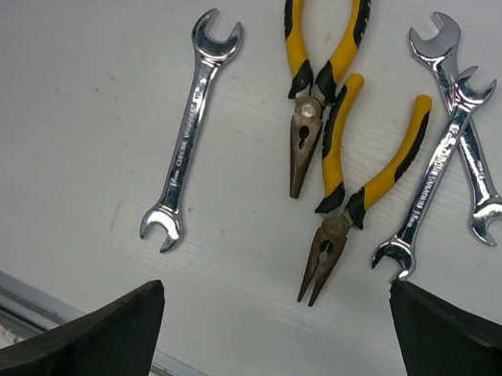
1. If the image were flipped top to bottom before planning, on which side, left or right, would the silver edge strip appear?
left
2. Moving sideways at a steady speed, the silver edge strip would exit the picture slowest by heading which way, right or left?
right
